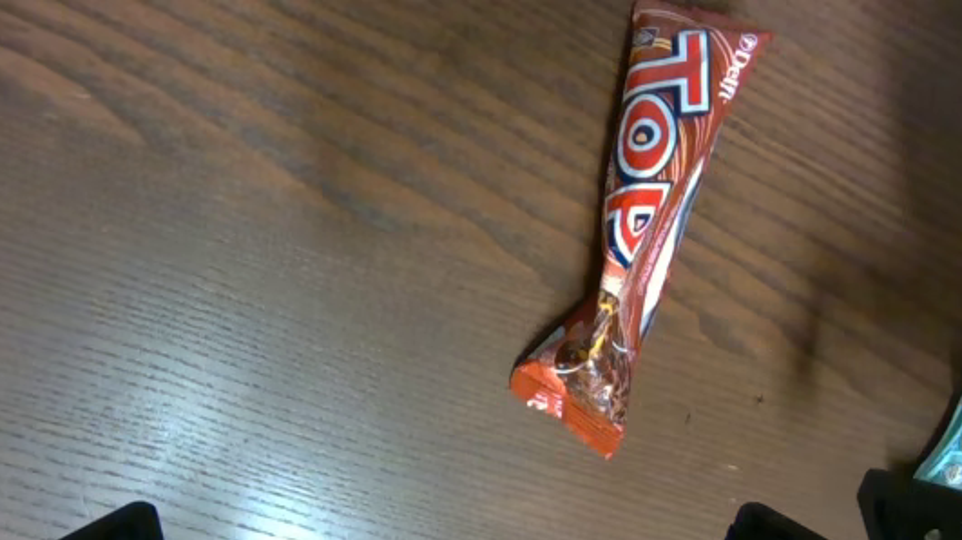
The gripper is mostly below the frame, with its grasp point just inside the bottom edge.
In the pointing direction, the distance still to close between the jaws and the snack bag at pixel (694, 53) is 16.6 centimeters.
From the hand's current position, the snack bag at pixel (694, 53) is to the right.
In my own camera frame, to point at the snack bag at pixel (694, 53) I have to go up.
